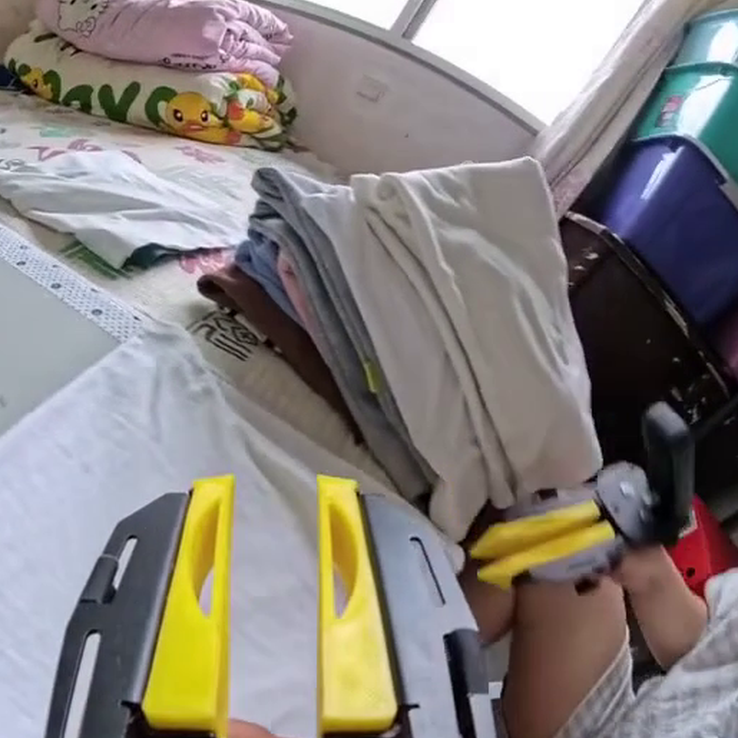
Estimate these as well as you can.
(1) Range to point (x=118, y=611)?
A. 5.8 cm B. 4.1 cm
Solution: A
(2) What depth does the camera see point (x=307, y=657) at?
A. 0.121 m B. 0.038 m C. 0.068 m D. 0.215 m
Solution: D
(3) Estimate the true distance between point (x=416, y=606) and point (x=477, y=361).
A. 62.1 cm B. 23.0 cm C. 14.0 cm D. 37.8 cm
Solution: D
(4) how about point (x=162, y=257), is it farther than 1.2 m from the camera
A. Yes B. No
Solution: B
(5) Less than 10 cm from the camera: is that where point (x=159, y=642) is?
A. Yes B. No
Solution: A
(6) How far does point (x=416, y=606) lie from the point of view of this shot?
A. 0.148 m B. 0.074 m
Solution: B
